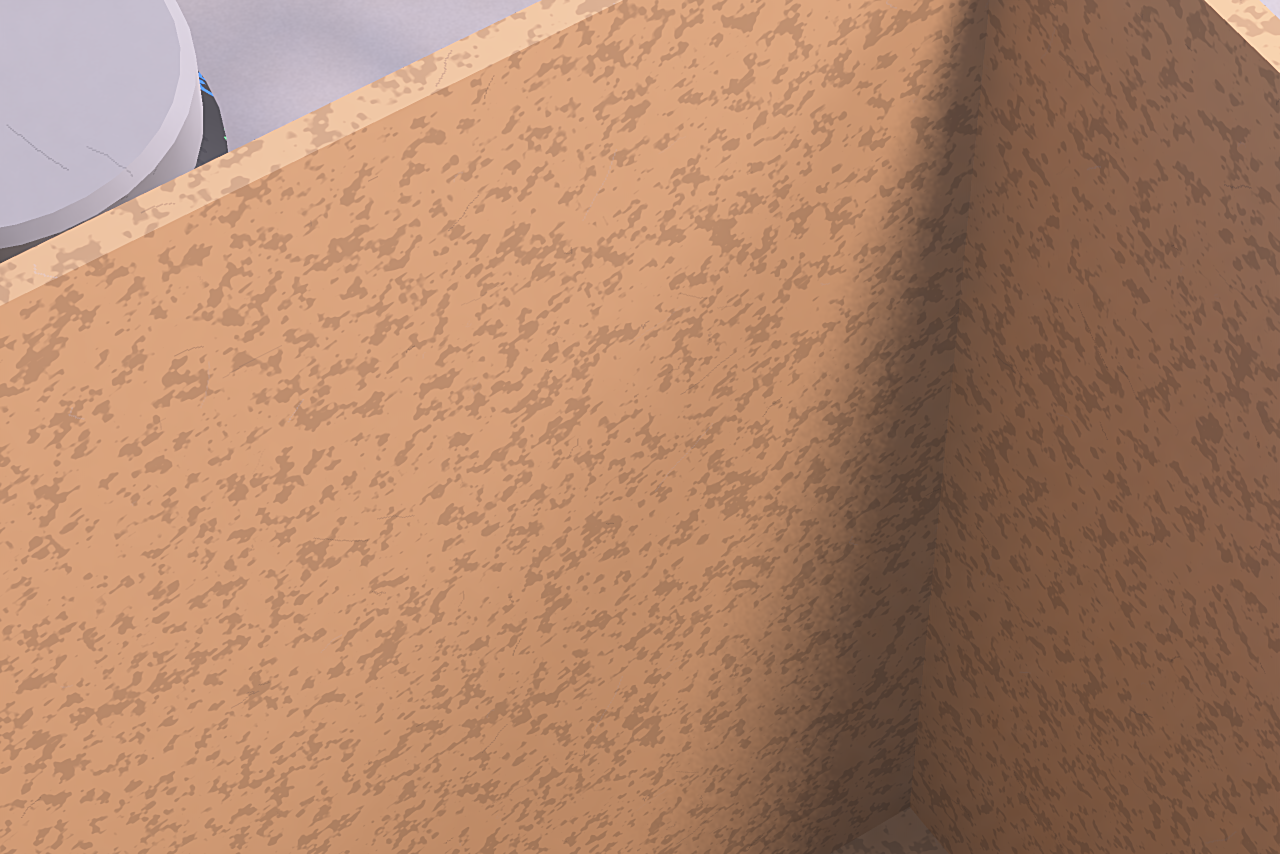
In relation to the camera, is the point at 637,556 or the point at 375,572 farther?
the point at 637,556

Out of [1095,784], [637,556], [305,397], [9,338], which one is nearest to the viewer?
[9,338]

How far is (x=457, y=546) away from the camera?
0.491 m

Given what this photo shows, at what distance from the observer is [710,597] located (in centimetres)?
53.8

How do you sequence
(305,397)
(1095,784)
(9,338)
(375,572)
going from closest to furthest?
(9,338) → (305,397) → (375,572) → (1095,784)

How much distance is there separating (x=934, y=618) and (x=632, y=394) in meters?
0.105

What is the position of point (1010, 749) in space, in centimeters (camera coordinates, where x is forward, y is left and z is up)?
(57.7, -5.5, -4.7)

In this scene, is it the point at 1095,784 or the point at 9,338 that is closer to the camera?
the point at 9,338

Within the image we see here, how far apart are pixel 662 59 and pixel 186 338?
6.3 cm

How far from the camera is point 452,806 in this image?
21.11 inches

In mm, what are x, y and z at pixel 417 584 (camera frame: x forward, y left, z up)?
(492, 28, -20)

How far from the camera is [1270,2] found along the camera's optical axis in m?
0.733

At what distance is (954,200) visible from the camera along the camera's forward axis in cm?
50.3

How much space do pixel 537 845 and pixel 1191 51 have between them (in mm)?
174

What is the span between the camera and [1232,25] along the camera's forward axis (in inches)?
16.93

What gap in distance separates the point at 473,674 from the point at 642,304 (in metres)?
0.065

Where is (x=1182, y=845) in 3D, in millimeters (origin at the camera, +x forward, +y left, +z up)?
(540, -75, -58)

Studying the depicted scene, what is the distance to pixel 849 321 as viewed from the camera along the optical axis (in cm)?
50.9

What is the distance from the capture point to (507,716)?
0.528m

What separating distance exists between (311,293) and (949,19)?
0.293 ft

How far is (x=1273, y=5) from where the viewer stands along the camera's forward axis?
732 mm

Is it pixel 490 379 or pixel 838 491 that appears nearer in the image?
pixel 490 379

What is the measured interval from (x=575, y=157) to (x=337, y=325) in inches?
1.31
